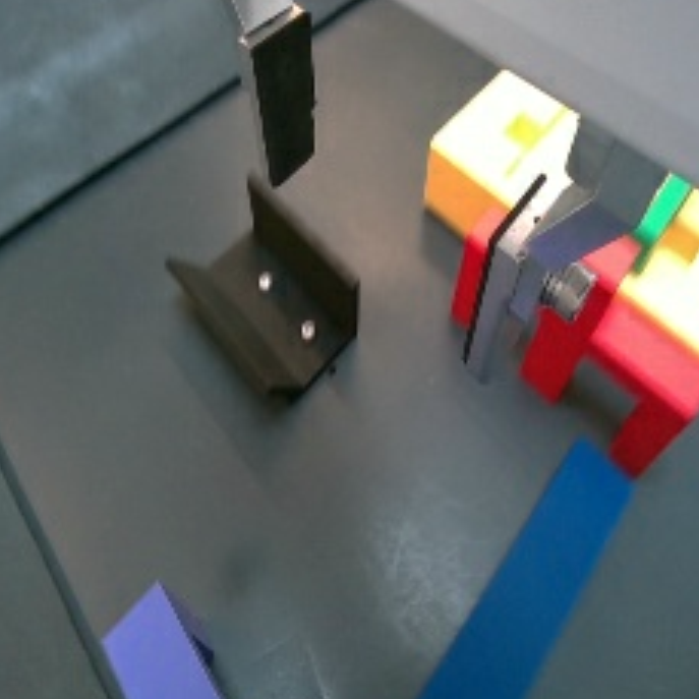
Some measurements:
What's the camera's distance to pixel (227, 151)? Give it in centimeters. 45.9 cm.
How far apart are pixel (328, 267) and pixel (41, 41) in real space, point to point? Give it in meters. 0.309 m.
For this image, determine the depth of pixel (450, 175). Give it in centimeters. 38.6 cm.
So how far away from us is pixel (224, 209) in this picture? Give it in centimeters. 42.6 cm.
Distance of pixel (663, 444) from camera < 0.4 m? Yep.
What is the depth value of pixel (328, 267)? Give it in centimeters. 33.7 cm.
